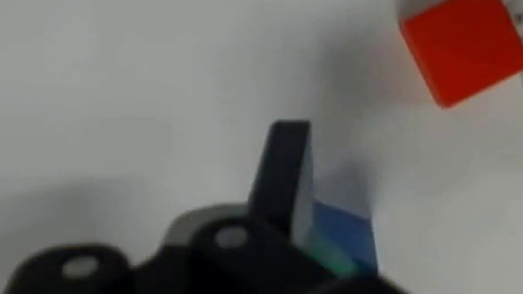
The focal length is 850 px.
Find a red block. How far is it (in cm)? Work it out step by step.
Pixel: (462, 37)
Opposite edges: (419, 68), (512, 22)
Size in pixels = sqrt((512 - 419)^2 + (68 - 22)^2) = 104 px
Physical size: about 3.1 cm
Depth = focal length * physical size / size in pixels = 850 * 3.1 / 104 = 25.3 cm
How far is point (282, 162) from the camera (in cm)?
13.9
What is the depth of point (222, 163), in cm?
27.5
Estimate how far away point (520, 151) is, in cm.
27.6
